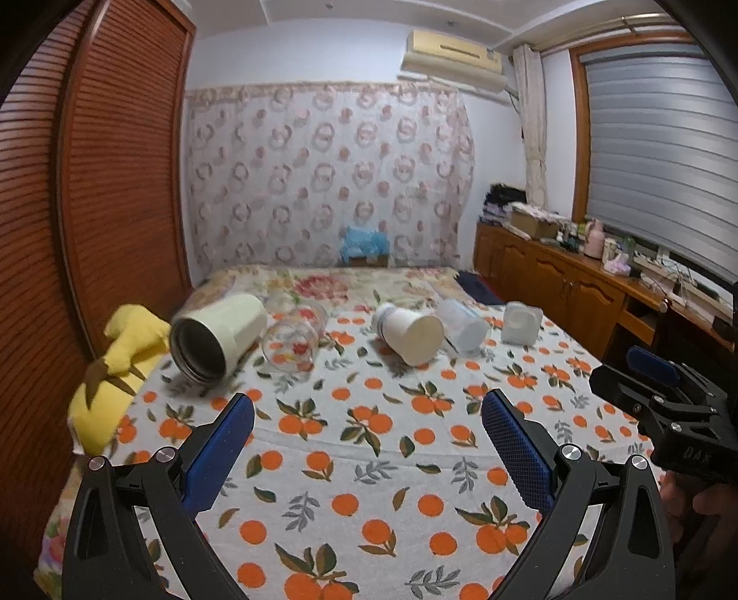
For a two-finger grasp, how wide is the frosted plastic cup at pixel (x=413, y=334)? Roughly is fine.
Around 2 inches.
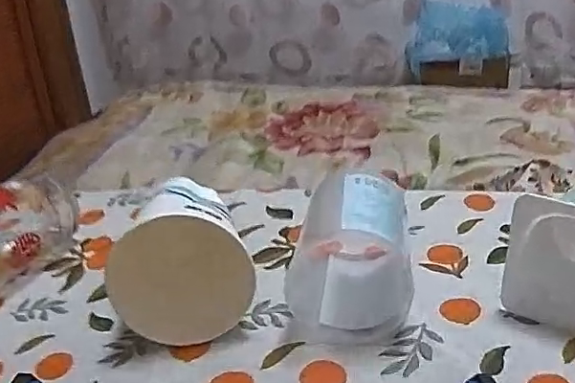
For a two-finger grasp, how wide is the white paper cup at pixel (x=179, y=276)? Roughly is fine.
Around 3 inches.
